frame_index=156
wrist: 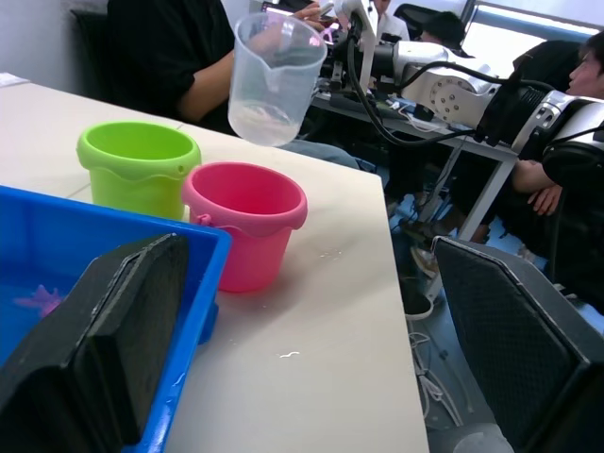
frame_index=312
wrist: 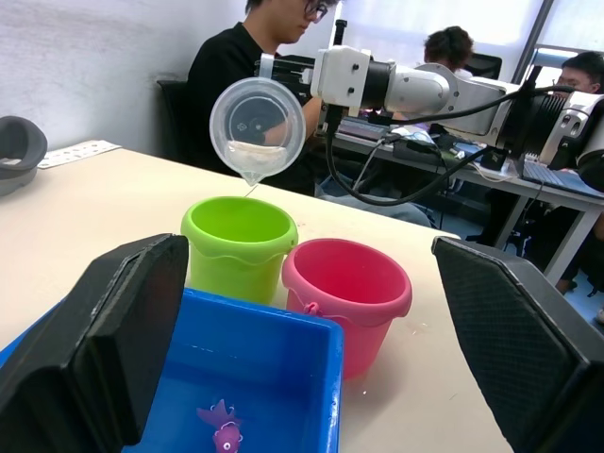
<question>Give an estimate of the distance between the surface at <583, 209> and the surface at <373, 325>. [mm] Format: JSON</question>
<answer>{"value_mm": 1087}</answer>
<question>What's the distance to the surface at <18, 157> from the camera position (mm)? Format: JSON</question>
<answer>{"value_mm": 551}</answer>
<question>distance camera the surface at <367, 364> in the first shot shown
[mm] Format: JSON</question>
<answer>{"value_mm": 303}</answer>
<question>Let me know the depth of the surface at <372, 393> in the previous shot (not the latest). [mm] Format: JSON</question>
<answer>{"value_mm": 280}</answer>
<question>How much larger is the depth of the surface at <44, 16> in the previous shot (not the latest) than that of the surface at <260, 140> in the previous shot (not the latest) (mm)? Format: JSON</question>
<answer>{"value_mm": 377}</answer>
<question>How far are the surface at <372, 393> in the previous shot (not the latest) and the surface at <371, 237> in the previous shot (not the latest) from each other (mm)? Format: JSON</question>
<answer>{"value_mm": 230}</answer>
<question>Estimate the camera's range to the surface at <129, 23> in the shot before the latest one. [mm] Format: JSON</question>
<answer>{"value_mm": 855}</answer>
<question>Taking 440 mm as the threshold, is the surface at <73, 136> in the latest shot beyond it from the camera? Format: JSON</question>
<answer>{"value": true}</answer>
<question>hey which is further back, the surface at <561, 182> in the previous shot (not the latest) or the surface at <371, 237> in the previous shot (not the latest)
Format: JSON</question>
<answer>{"value": "surface at <371, 237> in the previous shot (not the latest)"}</answer>
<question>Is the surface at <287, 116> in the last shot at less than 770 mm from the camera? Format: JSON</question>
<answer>{"value": true}</answer>
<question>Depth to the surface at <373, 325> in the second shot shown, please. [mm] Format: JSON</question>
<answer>{"value_mm": 276}</answer>
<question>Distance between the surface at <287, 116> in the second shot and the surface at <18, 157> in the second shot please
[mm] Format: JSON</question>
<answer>{"value_mm": 448}</answer>
